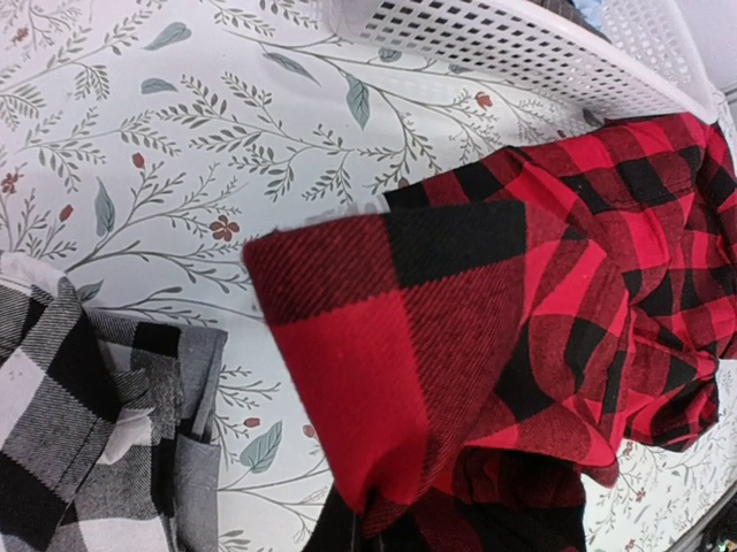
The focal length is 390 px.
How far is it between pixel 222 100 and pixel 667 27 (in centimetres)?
39.0

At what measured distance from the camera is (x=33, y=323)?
0.109 metres

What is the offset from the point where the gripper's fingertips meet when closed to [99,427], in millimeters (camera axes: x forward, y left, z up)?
(8, 87, 0)

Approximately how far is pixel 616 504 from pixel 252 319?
0.358 m

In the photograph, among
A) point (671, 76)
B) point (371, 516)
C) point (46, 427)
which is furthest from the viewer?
point (671, 76)

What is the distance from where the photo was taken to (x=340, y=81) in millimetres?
227

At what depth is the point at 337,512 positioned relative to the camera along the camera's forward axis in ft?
0.218

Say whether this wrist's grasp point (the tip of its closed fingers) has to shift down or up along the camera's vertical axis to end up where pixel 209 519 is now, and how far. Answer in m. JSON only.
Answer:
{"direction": "down", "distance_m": 0.072}

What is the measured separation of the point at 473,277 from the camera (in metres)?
0.071

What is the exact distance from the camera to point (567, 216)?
0.192 meters

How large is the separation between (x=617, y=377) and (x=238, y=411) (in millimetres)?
212

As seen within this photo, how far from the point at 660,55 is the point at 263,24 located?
344mm

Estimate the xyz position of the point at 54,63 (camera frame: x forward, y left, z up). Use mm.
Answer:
(169, 195, 130)

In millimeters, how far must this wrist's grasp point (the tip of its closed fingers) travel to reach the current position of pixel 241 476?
126

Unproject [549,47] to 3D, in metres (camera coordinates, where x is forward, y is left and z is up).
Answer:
(0.190, -0.110, 0.133)

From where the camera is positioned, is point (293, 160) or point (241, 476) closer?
point (241, 476)

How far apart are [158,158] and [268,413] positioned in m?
0.150

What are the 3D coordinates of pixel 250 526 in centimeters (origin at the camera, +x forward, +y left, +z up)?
(18.0, 6.4, -14.2)

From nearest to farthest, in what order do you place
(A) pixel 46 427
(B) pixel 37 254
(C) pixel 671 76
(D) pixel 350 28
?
(A) pixel 46 427 < (B) pixel 37 254 < (D) pixel 350 28 < (C) pixel 671 76

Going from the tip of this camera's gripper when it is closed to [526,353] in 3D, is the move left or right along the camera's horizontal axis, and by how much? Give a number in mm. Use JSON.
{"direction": "right", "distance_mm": 67}

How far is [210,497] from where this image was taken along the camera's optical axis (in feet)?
0.525

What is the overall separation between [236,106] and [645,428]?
351mm

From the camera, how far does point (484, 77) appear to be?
0.265 m

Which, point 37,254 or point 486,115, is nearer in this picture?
point 37,254

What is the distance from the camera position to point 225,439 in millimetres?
184

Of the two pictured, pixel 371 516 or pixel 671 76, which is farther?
pixel 671 76

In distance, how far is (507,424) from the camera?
5.03 inches
